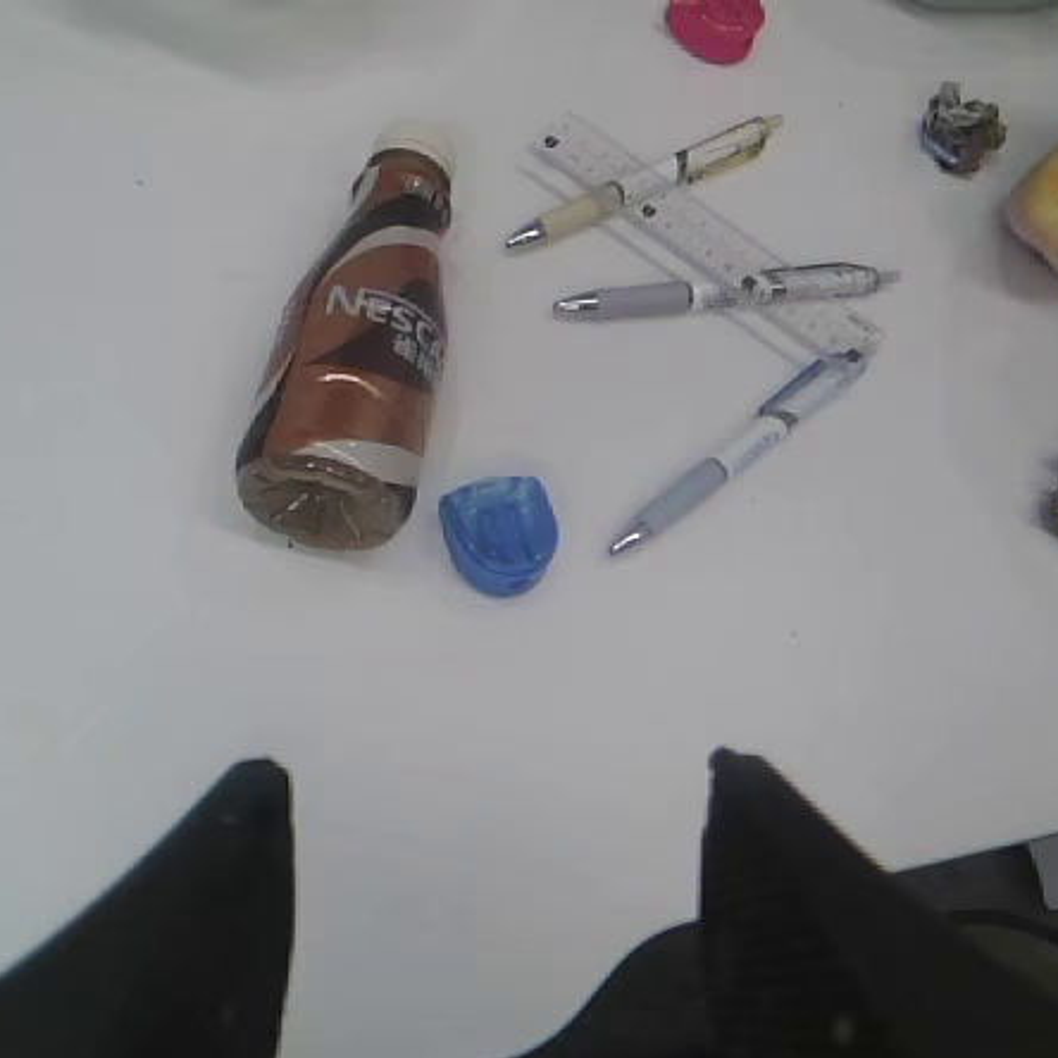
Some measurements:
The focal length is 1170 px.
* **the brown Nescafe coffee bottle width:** 5.3cm
